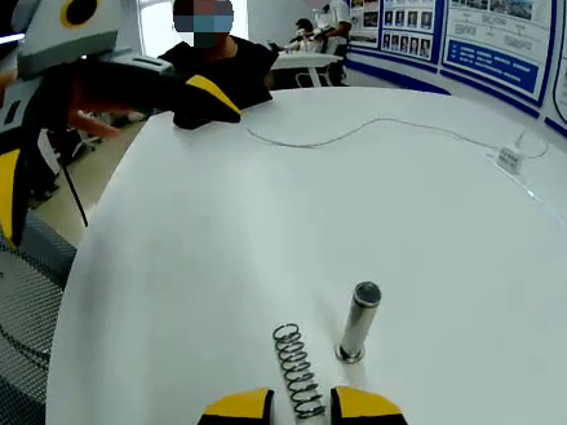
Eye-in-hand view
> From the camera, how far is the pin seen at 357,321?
~10.5 cm
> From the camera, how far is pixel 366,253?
~19.5 cm
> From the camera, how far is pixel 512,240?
~19.8 cm
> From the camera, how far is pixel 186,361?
~13.5 cm
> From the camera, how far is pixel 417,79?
~258.3 cm
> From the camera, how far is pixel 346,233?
~21.5 cm
